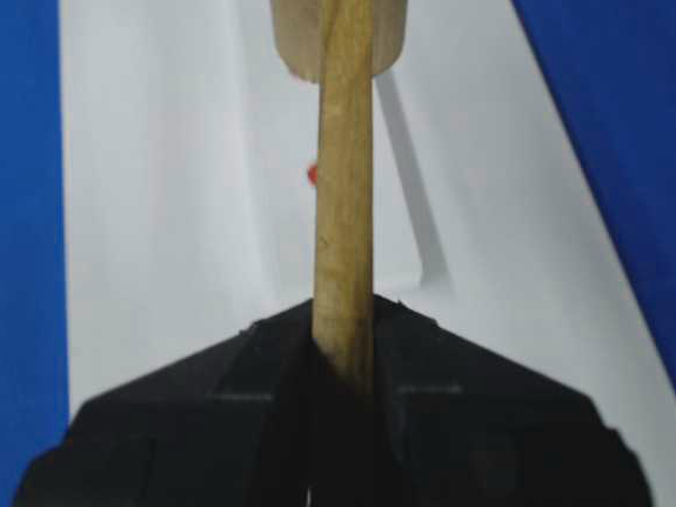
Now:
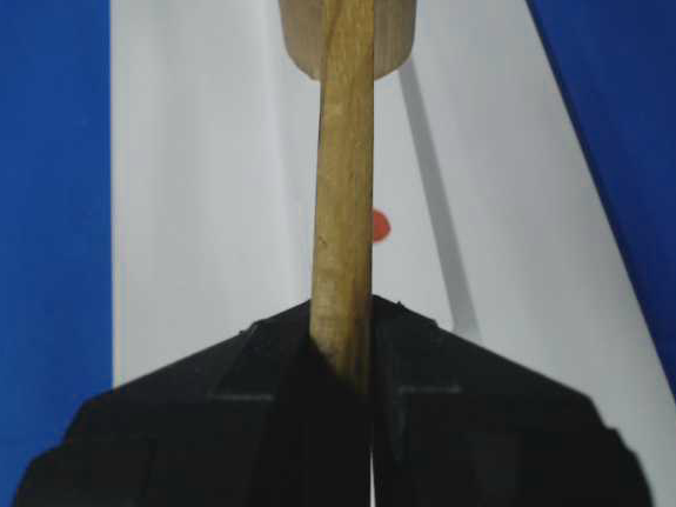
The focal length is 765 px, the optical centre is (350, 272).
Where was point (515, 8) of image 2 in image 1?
out of view
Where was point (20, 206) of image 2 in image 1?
out of view
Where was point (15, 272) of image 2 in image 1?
out of view
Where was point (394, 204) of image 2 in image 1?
hidden
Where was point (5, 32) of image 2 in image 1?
out of view
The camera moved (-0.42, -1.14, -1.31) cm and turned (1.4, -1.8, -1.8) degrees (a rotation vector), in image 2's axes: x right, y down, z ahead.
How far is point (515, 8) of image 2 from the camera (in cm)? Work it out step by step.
Same point in image 1: out of view, so can't triangulate
Estimated depth ≈ 41.1 cm
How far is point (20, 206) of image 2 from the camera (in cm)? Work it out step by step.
Same point in image 1: out of view, so can't triangulate
Estimated depth ≈ 35.2 cm
